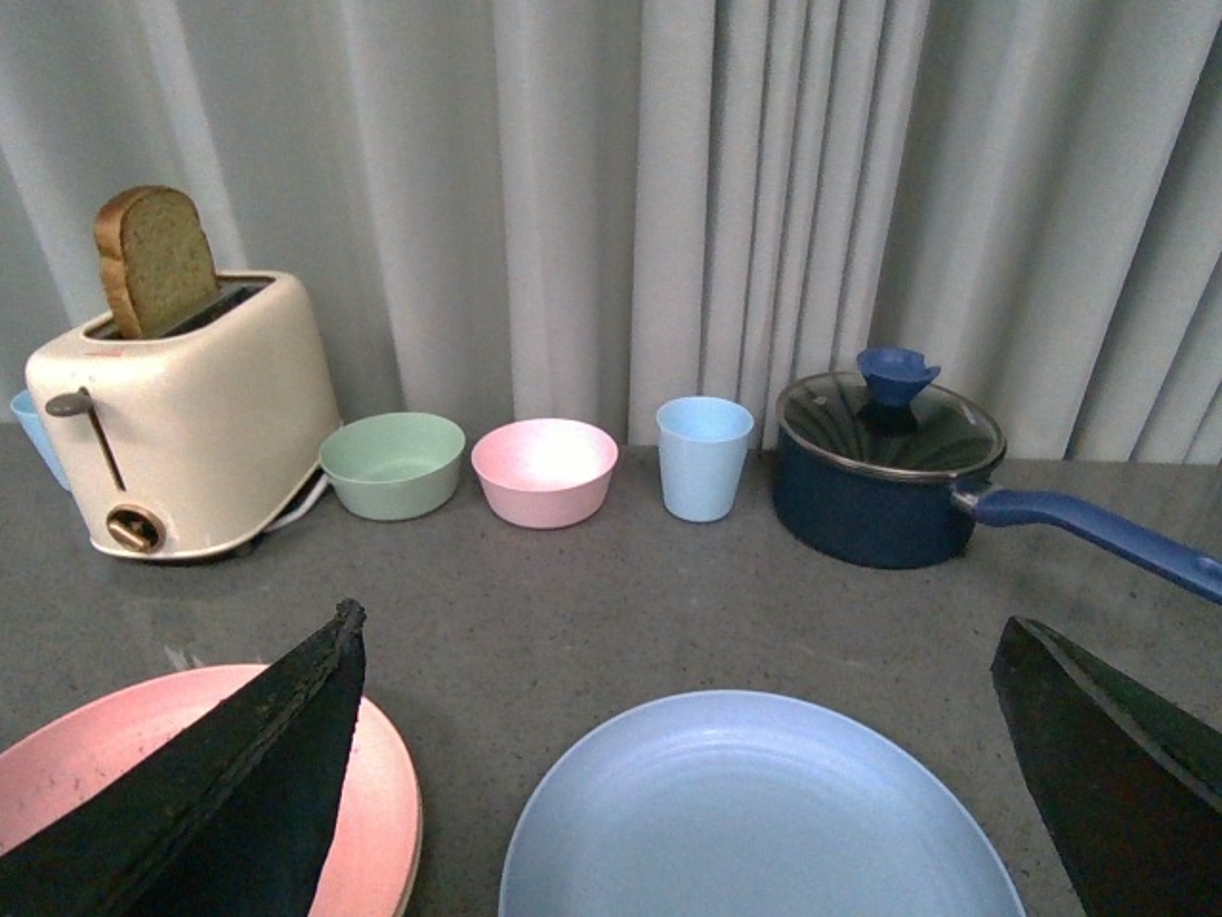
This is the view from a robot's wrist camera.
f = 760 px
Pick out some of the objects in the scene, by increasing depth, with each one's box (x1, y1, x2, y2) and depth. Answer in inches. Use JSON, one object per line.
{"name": "pink plate", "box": [0, 665, 422, 917], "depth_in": 13.3}
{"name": "blue plate", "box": [500, 692, 1023, 917], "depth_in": 15.0}
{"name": "cream toaster", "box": [27, 271, 340, 560], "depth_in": 19.5}
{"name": "blue saucepan", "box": [773, 348, 1222, 604], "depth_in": 20.3}
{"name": "bread slice", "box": [94, 185, 220, 338], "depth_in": 21.2}
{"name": "light blue cup", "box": [657, 395, 754, 522], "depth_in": 22.0}
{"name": "pink bowl", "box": [472, 418, 619, 529], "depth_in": 25.6}
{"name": "green bowl", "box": [319, 413, 466, 522], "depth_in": 25.9}

